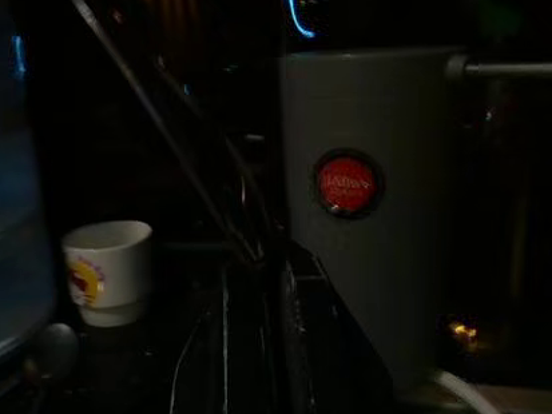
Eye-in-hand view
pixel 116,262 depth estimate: 487 mm
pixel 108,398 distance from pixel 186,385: 384 mm
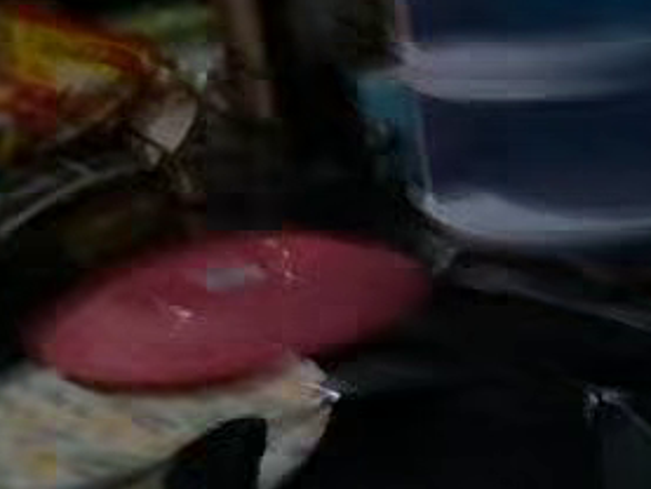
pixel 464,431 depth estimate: 394 mm
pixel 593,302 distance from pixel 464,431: 138 mm
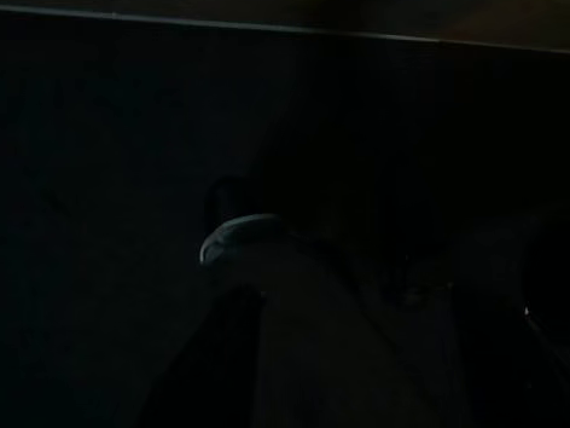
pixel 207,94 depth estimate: 572 mm
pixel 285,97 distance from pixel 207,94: 90 mm
